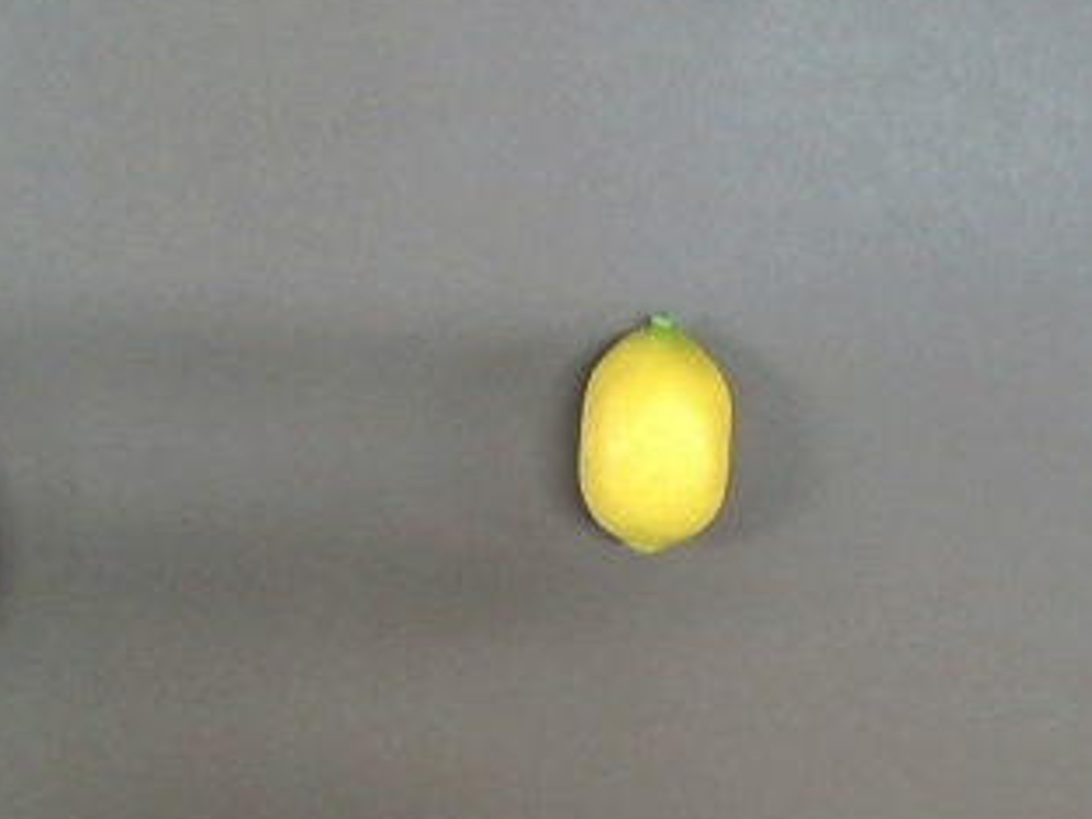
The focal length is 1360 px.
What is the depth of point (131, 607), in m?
0.58
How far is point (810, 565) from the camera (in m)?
0.58
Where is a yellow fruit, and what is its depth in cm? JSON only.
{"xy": [659, 404], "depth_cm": 51.2}
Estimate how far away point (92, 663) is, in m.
0.59
